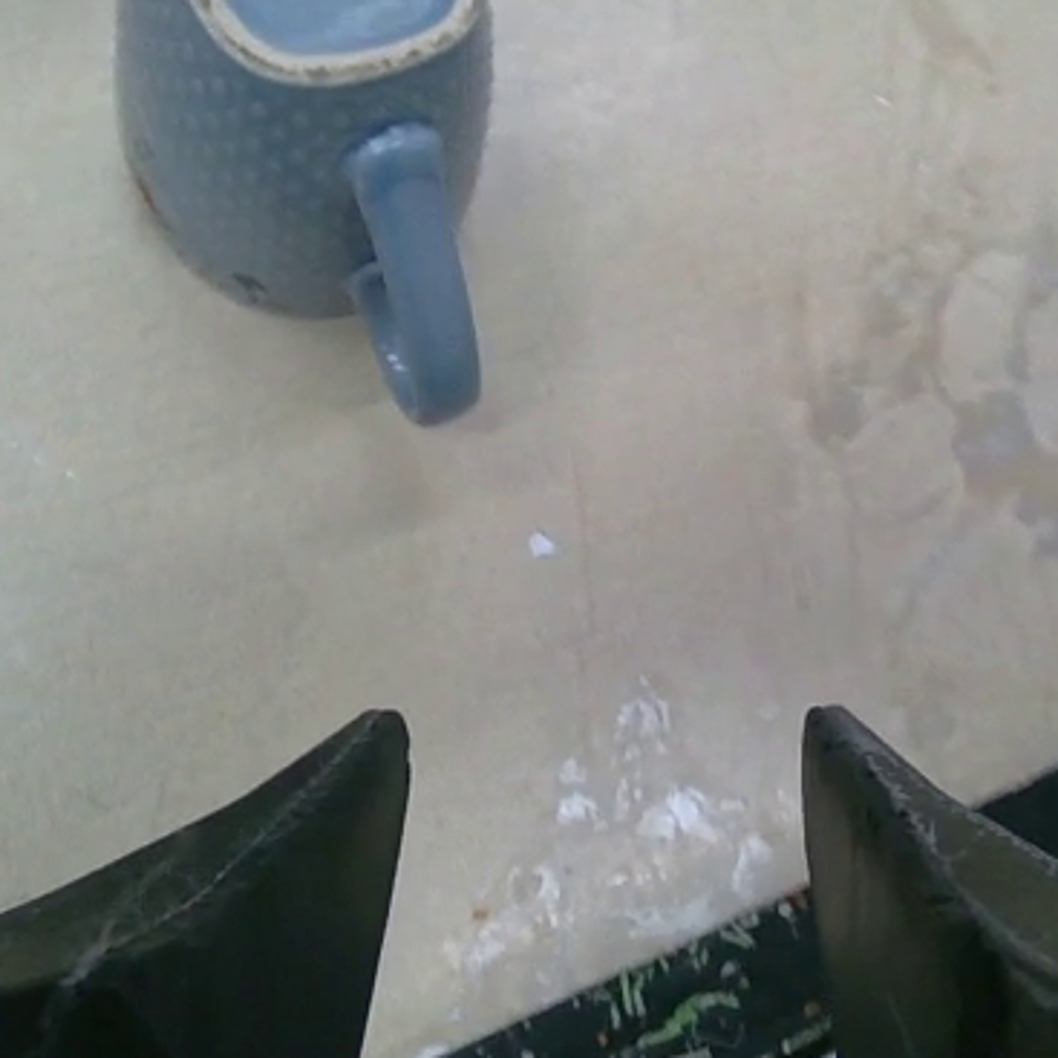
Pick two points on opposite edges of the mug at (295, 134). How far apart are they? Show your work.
Actual size ≈ 6.2 cm
Edge pixels: (122, 134), (482, 134)
Size in pixels = 482 − 122 = 360 px
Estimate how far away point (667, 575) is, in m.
0.261
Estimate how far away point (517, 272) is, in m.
0.253
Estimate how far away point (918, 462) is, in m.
0.283
